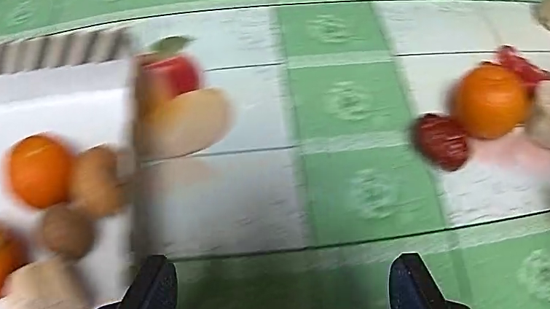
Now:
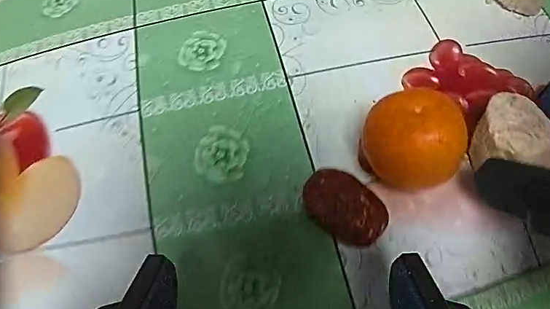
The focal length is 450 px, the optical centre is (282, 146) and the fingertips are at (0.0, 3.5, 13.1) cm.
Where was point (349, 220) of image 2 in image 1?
[445, 151]
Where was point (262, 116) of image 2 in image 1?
[378, 79]
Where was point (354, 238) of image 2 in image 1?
[448, 165]
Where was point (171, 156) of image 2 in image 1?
[308, 98]
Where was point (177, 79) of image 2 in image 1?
[310, 45]
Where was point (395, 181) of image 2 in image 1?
[474, 131]
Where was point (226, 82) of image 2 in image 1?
[349, 53]
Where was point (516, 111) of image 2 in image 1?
out of view
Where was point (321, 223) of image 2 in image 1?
[425, 151]
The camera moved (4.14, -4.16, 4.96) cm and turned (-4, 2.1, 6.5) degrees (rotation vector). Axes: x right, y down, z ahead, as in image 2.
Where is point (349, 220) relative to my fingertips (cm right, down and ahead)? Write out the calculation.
In image 1: (445, 151)
Lens distortion: small
Corrected for the turn = (445, 151) rotated by (4, -2.1, -6.5) degrees = (425, 102)
Shift in y = 102 - 220 = -118 px
Pixels from centre = 102 - 146 = -44 px
Depth = (focal length * move down - pixels from centre * move ahead) / shift = (450 * (-4.16) - (-44) * 4.96) / (-118) = (-1872 - (-218.24)) / (-118) = -1653.76 / (-118) = 14.0 cm
Right of the camera = (x - centre x) * depth / focal length = (349 - 282) * 14.0 / 450 = 2.1 cm
Down from the camera = (y - centre y) * depth / focal length = (220 - 146) * 14.0 / 450 = 2.3 cm
From the fingertips = (right, down, depth) - fingertips = (2.1, 2.3, 14.0) - (0.0, 3.5, 13.1) = (2.1, -1.2, 0.9) cm
Between the fingers? maybe
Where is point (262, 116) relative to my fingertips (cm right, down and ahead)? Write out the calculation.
In image 1: (378, 79)
Lens distortion: small
Corrected for the turn = (378, 79) rotated by (4, -2.1, -6.5) degrees = (352, 37)
Shift in x = 352 - 262 = 90 px
Pixels from centre = 352 - 282 = 70 px
Depth = (focal length * move right - pixels from centre * move ahead) / shift = (450 * 4.14 - 70 * 4.96) / 90 = (1863 - 347.2) / 90 = 1515.8 / 90 = 16.8 cm
Right of the camera = (x - centre x) * depth / focal length = (262 - 282) * 16.8 / 450 = -0.7 cm
Down from the camera = (y - centre y) * depth / focal length = (116 - 146) * 16.8 / 450 = -1.1 cm
From the fingertips = (right, down, depth) - fingertips = (-0.7, -1.1, 16.8) - (0.0, 3.5, 13.1) = (-0.7, -4.6, 3.7) cm
Between the fingers? no
